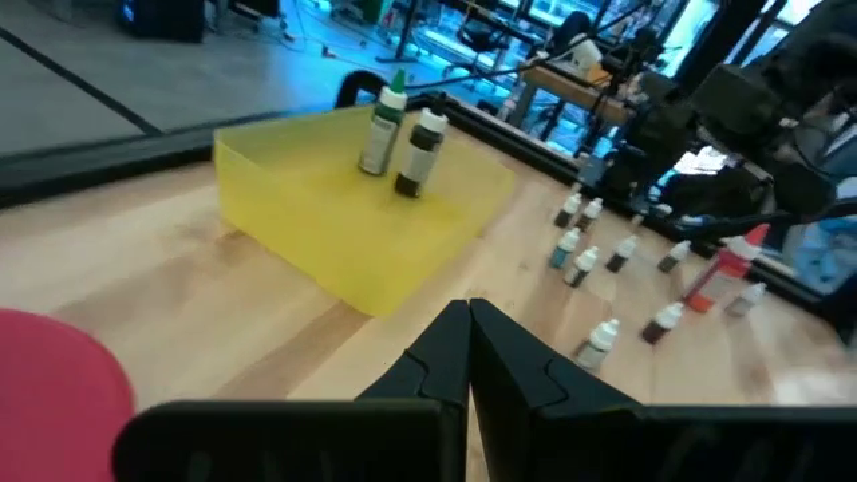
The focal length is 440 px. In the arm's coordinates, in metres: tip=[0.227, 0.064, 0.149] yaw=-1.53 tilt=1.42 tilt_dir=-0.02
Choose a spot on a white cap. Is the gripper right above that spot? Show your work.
White cap: pixel (603, 336)
Going straight down, the gripper lands: below the picture
Error right in the picture ≈ 0.179 m
Error up in the picture ≈ 0.182 m
Picture right, in the arm's axes = (cos(yaw), sin(yaw)) = (cos(-1.53), sin(-1.53)) = (0.041, -0.999)
Picture up, in the arm's axes = (-sin(yaw), cos(yaw)) = (0.999, 0.041)
Move = error right × picture right + error up × picture up = 0.179 × (0.041, -0.999) + 0.182 × (0.999, 0.041) = (0.189, -0.171) m
Goal = tip + move = (0.227, 0.064) + (0.189, -0.171) = (0.416, -0.107) m
Length of the move = √(0.189² + (-0.171)²) = 0.255 m
Lined up (within 0.02 m)? 0.255 ≥ 0.02, so no
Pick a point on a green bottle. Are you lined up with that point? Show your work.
Green bottle: pixel (388, 114)
Going straight down, the gripper lands: below the picture
Error right in the picture ≈ -0.040 m
Error up in the picture ≈ 0.390 m
Picture right, in the arm's axes = (cos(yaw), sin(yaw)) = (cos(-1.53), sin(-1.53)) = (0.041, -0.999)
Picture up, in the arm's axes = (-sin(yaw), cos(yaw)) = (0.999, 0.041)
Move = error right × picture right + error up × picture up = -0.040 × (0.041, -0.999) + 0.390 × (0.999, 0.041) = (0.388, 0.056) m
Goal = tip + move = (0.227, 0.064) + (0.388, 0.056) = (0.615, 0.120) m
Length of the move = √(0.388² + 0.056²) = 0.392 m
Lined up (within 0.02 m)? 0.392 ≥ 0.02, so no
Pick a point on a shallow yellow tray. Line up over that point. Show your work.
Shallow yellow tray: pixel (352, 243)
Going straight down, the gripper lands: below the picture
Error right in the picture ≈ -0.033 m
Error up in the picture ≈ 0.174 m
Picture right, in the arm's axes = (cos(yaw), sin(yaw)) = (cos(-1.53), sin(-1.53)) = (0.041, -0.999)
Picture up, in the arm's axes = (-sin(yaw), cos(yaw)) = (0.999, 0.041)
Move = error right × picture right + error up × picture up = -0.033 × (0.041, -0.999) + 0.174 × (0.999, 0.041) = (0.172, 0.040) m
Goal = tip + move = (0.227, 0.064) + (0.172, 0.040) = (0.399, 0.104) m
Length of the move = √(0.172² + 0.040²) = 0.177 m
Lined up before moving (within 0.02 m)? 0.177 ≥ 0.02, so no
